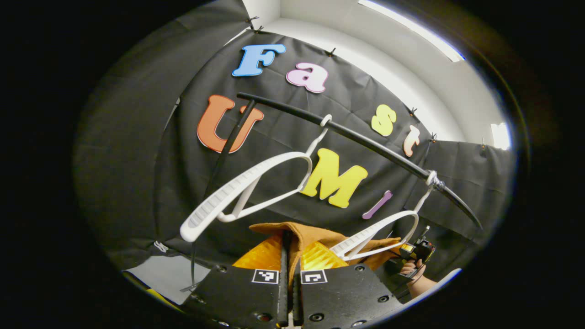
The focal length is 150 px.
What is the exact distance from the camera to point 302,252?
95mm

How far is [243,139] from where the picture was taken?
59.3cm

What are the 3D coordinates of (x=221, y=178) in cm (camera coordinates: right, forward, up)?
(-32.0, 59.7, -6.5)

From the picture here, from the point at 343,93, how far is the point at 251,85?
0.487 metres

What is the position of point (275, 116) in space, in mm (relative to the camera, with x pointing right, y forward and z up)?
(-75, 619, 257)

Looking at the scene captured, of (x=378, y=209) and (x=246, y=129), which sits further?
(x=378, y=209)

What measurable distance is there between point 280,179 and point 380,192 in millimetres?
609

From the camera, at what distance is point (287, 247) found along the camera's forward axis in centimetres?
10.5

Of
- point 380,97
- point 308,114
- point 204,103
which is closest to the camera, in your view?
point 308,114

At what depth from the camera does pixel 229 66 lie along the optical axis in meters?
0.537

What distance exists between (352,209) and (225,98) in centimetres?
93.4

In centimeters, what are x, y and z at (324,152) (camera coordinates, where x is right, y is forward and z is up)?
(14.9, 65.2, 7.2)

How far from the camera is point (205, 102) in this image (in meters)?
0.544

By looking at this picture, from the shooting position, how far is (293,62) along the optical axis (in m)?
0.602

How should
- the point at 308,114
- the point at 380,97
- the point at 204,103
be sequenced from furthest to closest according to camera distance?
the point at 380,97, the point at 204,103, the point at 308,114

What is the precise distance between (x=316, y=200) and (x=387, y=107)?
2.560ft

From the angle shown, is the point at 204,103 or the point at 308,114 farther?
the point at 204,103

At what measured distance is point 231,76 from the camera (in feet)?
1.821

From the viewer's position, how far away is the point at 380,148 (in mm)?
201

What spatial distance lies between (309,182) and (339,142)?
0.864 ft

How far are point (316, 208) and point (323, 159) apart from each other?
0.277 meters

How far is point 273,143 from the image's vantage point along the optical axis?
0.626 m

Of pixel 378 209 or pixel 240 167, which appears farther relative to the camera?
pixel 378 209
